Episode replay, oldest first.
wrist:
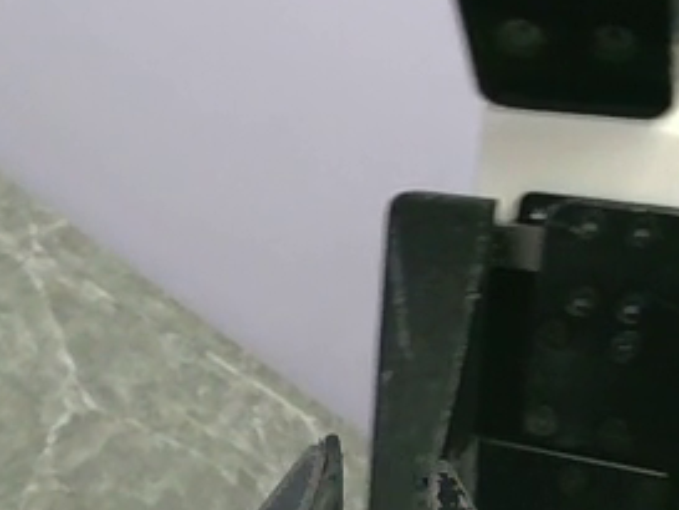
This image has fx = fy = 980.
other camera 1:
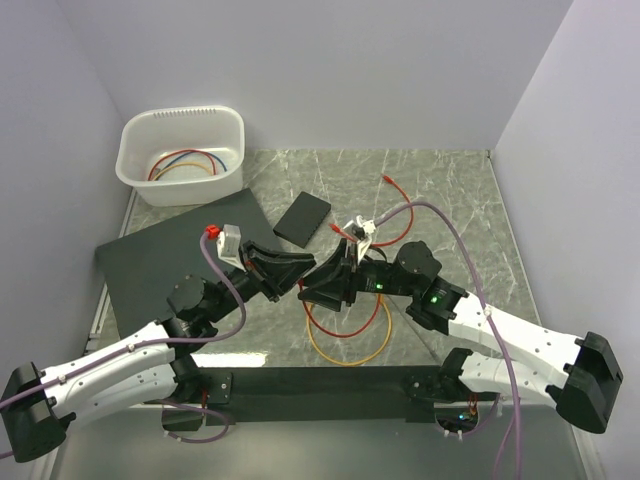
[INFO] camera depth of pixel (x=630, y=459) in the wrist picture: 18 cm.
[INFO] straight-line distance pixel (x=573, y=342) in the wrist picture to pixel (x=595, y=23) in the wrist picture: 6 cm.
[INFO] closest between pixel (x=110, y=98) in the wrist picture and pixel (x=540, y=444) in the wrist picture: Pixel (x=540, y=444) in the wrist picture.
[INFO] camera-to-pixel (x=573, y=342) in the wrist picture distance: 19 cm.
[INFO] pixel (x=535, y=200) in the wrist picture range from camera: 20 cm.
